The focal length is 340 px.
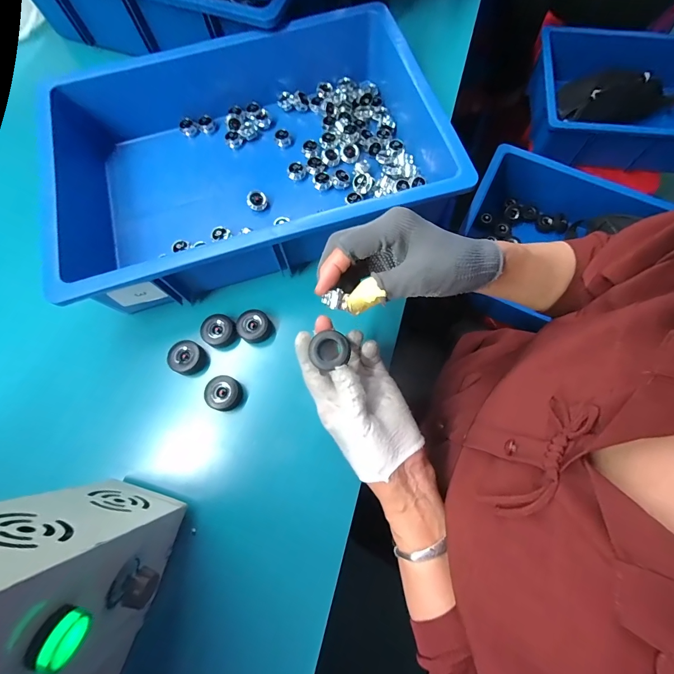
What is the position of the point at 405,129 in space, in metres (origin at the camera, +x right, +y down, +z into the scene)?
(0.094, -0.283, 0.462)

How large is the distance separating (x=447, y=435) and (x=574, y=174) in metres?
0.555

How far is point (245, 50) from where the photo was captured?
0.437m

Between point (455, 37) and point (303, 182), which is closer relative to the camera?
point (303, 182)

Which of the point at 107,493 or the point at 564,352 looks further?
the point at 107,493

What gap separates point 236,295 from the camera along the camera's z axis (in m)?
0.431

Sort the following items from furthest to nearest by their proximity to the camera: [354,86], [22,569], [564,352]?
[354,86] > [564,352] > [22,569]

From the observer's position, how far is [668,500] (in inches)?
6.65

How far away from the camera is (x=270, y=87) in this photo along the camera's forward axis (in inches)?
19.71

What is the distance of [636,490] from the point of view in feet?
0.597

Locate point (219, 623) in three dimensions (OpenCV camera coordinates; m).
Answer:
(-0.131, 0.322, 0.390)

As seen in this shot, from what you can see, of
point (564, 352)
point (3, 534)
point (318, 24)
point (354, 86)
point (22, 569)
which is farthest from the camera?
point (354, 86)

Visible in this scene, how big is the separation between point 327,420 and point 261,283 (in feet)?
0.645

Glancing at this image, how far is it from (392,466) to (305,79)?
540mm

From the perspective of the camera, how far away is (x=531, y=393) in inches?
11.34

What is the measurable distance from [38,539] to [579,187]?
0.846 meters

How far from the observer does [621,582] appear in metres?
0.144

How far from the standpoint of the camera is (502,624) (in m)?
0.230

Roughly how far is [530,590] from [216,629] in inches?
13.67

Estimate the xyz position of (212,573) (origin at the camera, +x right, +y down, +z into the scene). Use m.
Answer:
(-0.149, 0.285, 0.419)

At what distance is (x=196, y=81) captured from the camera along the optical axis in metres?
0.465

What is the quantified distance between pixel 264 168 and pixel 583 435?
0.475 meters

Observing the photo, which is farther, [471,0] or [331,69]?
[471,0]
